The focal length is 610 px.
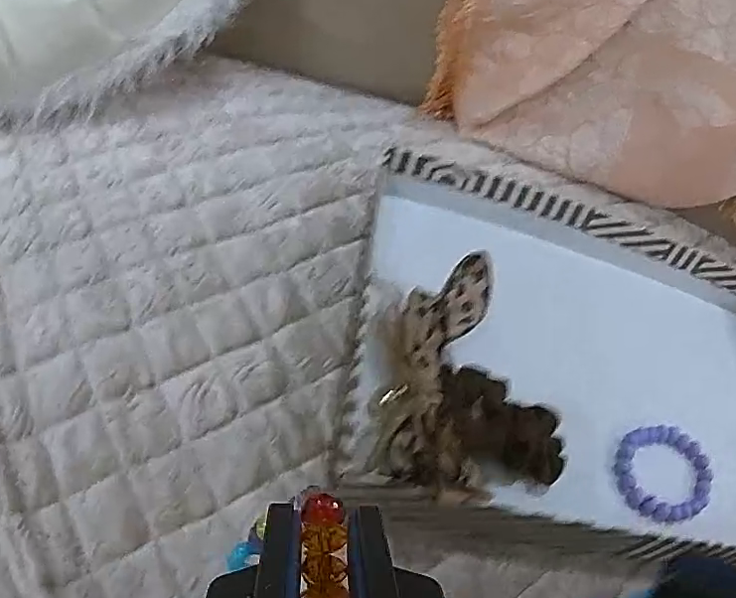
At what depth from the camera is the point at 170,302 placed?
1.007 ft

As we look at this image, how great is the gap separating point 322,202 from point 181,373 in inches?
6.17

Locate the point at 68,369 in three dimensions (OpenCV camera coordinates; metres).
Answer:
(-0.141, 0.030, 0.264)

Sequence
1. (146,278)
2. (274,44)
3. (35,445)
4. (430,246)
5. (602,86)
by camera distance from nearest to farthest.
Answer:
(35,445) < (146,278) < (430,246) < (602,86) < (274,44)

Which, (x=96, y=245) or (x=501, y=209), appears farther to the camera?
(x=501, y=209)

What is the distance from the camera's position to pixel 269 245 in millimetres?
353

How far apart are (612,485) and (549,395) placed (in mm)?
60

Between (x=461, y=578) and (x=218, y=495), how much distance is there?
11.2cm

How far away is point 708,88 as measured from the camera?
423mm

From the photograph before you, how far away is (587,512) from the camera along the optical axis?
0.926 feet

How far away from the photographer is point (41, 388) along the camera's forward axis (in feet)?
0.831

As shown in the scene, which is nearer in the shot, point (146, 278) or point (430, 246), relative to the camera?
point (146, 278)

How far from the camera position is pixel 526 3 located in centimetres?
39.9

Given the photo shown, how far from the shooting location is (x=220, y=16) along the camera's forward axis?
378 millimetres

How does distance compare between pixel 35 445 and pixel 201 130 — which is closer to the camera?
pixel 35 445

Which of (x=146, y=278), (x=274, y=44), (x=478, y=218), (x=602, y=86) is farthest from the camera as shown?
(x=274, y=44)

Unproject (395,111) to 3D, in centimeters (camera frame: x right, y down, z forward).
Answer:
(2.5, -15.8, 50.1)

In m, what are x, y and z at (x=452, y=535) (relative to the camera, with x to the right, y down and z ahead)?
(0.039, 0.104, 0.257)

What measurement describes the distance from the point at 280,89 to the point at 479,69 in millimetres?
161

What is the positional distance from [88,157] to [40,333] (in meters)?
0.146

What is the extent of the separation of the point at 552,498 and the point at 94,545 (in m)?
0.213

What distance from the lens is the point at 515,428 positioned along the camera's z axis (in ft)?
0.897

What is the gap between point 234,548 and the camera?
0.220 meters
